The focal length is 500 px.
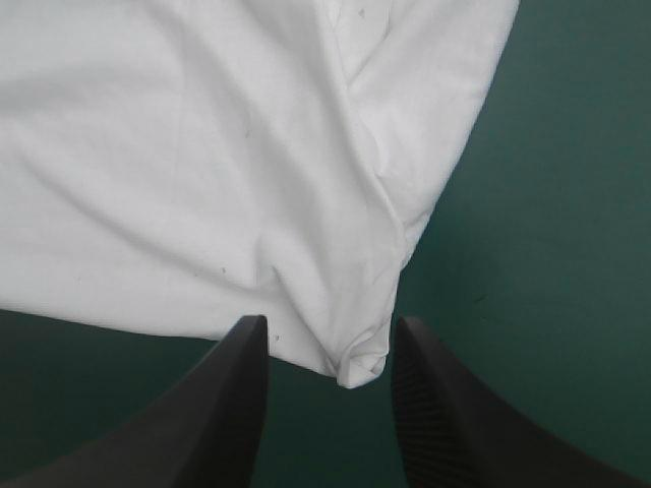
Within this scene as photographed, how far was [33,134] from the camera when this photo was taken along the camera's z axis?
305mm

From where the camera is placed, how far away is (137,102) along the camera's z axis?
11.55 inches

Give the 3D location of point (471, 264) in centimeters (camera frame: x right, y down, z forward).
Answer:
(7.8, 2.4, 26.8)

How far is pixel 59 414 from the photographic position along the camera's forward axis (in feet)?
1.046

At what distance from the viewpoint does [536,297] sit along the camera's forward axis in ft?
0.865

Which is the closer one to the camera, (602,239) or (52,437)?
(602,239)

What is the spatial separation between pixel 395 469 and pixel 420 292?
0.332 ft

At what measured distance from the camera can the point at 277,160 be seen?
11.08 inches

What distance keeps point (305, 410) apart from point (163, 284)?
4.37 inches

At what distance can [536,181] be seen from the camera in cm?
26.0

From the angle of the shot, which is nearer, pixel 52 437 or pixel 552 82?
pixel 552 82

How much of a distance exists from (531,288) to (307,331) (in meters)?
0.122

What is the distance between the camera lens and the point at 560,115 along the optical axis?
0.256 metres

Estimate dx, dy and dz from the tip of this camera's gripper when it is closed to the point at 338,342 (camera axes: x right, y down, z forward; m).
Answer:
(0.006, 0.035, 0.155)

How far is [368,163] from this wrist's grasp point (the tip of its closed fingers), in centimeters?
15.0

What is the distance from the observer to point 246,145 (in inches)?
11.21

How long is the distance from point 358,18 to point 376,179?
8.4 cm

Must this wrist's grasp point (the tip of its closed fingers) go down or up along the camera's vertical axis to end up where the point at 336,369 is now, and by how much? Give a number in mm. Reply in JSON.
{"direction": "down", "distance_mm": 51}

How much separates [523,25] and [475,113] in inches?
1.95

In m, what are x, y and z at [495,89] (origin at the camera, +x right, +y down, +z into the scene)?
(0.089, -0.067, 0.261)

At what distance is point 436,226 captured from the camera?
0.887 feet

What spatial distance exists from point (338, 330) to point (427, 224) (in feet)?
0.251

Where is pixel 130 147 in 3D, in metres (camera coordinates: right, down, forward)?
(-0.113, -0.042, 0.296)

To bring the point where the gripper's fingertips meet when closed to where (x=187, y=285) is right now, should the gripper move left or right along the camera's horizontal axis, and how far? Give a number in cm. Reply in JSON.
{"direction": "left", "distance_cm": 8.1}
